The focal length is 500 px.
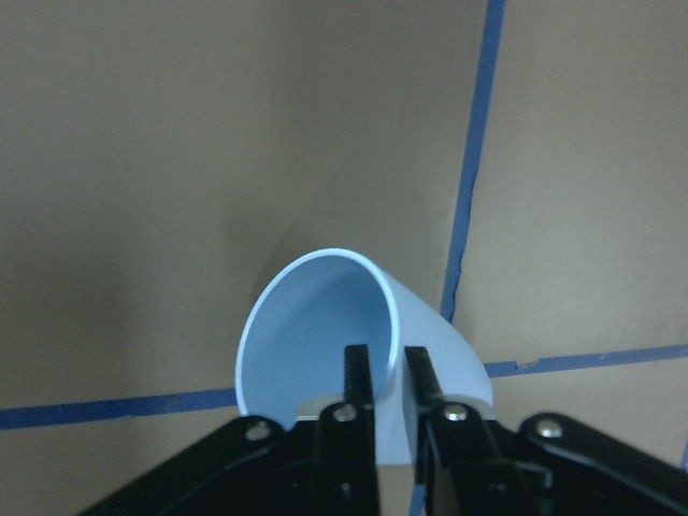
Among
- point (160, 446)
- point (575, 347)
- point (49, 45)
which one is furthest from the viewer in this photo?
point (575, 347)

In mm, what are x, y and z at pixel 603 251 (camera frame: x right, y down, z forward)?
(150, -3, 301)

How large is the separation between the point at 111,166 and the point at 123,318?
0.212 ft

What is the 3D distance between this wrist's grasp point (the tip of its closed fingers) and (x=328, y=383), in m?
0.056

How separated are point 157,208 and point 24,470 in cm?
13.0

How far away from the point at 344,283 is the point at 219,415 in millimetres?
98

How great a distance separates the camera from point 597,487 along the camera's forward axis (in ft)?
0.296

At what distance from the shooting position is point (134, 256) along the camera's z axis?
0.683ft

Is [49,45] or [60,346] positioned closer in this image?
[49,45]

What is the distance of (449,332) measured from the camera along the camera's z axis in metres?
0.189

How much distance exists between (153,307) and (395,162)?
12.7 cm

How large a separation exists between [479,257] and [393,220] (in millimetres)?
57

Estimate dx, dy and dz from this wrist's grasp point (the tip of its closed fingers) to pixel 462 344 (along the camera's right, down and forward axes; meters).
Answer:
(0.032, -0.004, 0.039)

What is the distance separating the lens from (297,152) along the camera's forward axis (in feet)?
0.721

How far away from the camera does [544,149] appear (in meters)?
0.265

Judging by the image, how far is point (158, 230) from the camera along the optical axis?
20.9cm

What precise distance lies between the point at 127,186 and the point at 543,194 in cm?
20.7

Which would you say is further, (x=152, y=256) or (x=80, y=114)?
(x=152, y=256)

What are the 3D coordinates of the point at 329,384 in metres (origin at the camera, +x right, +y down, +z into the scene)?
(-0.010, 0.053, 0.210)

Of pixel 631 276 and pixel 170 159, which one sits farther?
pixel 631 276

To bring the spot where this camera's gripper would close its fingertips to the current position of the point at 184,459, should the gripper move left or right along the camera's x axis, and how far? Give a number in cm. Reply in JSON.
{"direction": "left", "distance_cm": 4.4}

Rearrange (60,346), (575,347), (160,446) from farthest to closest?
(575,347) → (160,446) → (60,346)

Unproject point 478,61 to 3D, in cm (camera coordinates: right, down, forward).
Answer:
(6.0, -9.2, 23.8)

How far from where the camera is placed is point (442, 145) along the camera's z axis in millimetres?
243

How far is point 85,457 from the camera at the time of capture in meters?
0.225

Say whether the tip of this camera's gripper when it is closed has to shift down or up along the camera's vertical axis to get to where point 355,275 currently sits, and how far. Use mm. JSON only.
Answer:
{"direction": "up", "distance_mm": 31}

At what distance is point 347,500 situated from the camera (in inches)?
3.13
